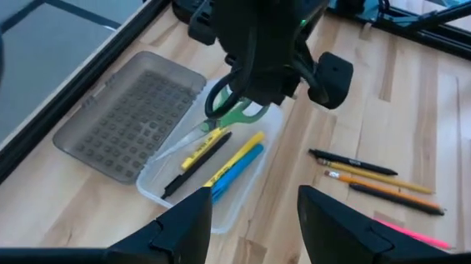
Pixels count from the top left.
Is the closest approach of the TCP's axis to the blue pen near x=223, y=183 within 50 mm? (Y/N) N
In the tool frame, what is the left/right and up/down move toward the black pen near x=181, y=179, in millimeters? 83 mm to the left, 111 mm down
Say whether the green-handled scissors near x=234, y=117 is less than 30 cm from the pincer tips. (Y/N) Y
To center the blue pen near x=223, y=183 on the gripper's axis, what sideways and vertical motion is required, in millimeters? 22 mm to the left, 115 mm down
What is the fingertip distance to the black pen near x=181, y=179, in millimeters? 286 mm
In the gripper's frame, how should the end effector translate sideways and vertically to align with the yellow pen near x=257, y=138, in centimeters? 2.8 cm to the right, 6.8 cm down
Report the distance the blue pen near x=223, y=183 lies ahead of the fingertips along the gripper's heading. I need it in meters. 0.244 m
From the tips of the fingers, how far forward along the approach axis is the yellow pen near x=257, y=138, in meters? 0.308 m
